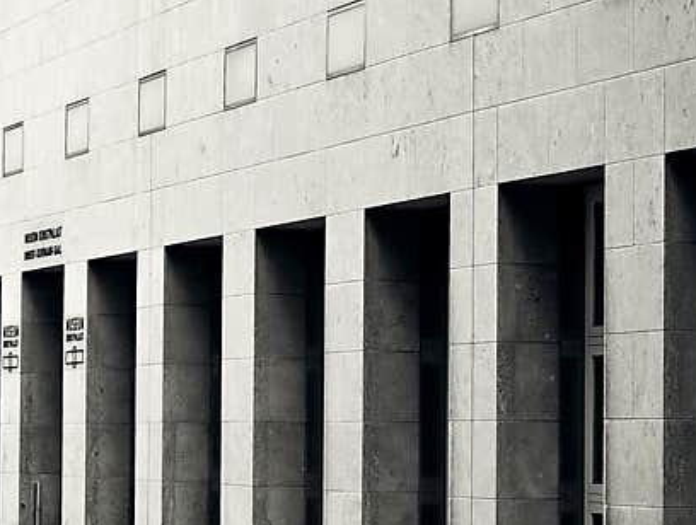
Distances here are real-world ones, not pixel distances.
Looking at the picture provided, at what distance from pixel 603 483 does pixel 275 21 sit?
647 cm

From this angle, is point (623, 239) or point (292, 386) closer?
point (623, 239)

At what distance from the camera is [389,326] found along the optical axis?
2167 centimetres

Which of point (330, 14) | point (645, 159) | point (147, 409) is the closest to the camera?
point (645, 159)

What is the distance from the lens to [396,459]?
21.6 metres

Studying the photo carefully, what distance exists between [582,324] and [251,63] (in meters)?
5.64

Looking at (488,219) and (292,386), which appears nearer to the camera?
(488,219)

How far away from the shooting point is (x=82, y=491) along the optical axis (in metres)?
28.3

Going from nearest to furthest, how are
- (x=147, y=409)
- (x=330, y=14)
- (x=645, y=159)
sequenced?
(x=645, y=159) < (x=330, y=14) < (x=147, y=409)

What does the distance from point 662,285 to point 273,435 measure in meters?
7.62

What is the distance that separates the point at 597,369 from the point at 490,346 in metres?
0.89

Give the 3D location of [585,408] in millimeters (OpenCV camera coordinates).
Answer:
(1872, 1147, 19584)

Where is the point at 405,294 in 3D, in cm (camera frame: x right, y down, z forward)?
(50, 28, 2172)

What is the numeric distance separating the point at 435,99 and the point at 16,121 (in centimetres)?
1198

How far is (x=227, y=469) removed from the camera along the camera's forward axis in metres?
24.5

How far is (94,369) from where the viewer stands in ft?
93.0

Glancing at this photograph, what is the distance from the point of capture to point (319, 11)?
22.6 m

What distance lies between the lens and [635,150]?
17391 mm

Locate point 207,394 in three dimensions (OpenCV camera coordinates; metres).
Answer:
(-1.50, 1.41, 26.42)

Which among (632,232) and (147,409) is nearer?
(632,232)

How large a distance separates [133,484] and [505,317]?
10.00 metres

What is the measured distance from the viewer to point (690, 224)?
17122 mm

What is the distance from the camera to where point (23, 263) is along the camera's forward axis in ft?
101
